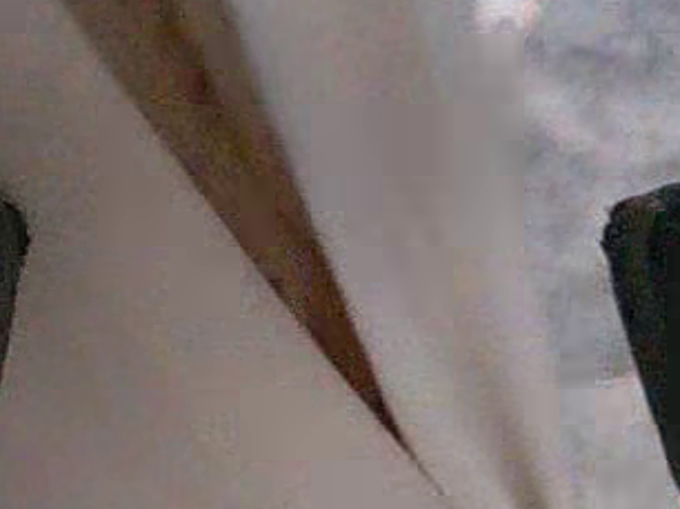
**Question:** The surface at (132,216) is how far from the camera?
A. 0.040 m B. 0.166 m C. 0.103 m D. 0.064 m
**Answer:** C

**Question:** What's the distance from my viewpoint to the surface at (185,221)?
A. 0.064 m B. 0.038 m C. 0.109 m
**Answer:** C

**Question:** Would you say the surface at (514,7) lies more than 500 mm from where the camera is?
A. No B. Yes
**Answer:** B

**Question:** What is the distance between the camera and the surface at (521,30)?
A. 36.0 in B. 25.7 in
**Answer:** A

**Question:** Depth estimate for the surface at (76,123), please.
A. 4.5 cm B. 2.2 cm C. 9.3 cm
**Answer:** C

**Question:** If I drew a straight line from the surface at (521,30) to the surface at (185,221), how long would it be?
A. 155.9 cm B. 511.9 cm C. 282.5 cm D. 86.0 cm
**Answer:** D

